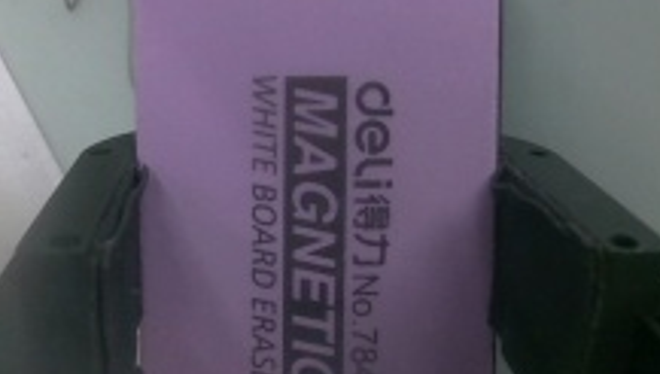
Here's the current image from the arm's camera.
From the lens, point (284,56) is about 7.8 centimeters away.
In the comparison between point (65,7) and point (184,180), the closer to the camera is point (184,180).
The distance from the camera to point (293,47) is 7.8 centimeters.
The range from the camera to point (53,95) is 18.5 centimeters.
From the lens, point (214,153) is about 7.9 centimeters away.
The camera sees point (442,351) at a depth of 8.2 centimeters.
